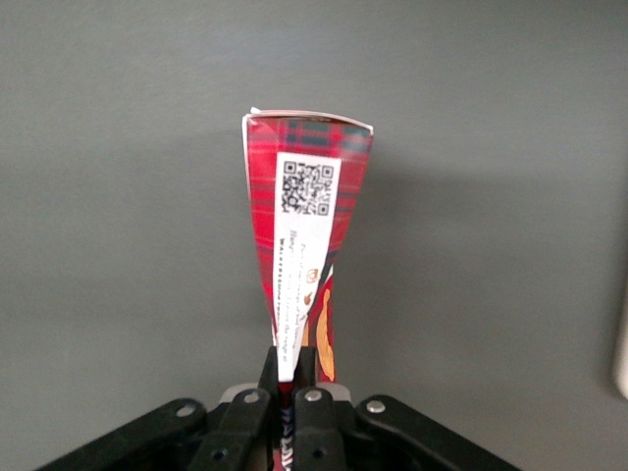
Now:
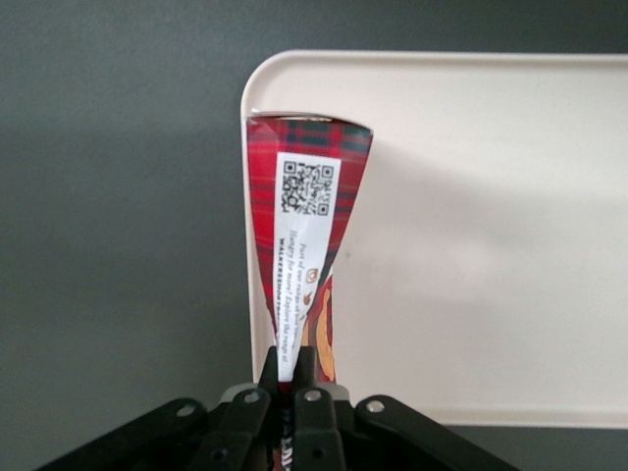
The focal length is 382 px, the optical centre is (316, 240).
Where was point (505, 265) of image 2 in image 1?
out of view
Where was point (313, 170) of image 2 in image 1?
moved
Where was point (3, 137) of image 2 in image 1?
[420, 173]
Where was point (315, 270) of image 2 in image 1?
moved
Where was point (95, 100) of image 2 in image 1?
[517, 128]
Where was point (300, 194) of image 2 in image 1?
moved
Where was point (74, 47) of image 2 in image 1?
[508, 80]
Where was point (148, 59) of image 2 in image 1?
[577, 83]
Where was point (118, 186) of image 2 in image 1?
[522, 208]
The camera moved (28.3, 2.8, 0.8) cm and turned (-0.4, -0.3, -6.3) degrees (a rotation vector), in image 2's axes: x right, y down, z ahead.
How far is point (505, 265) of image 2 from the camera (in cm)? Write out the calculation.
Match in image 1: out of view, so can't triangulate
Estimated depth ≈ 26.8 cm
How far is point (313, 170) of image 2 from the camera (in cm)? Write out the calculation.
Match in image 1: it moved, so can't triangulate
Estimated depth ≈ 11.7 cm
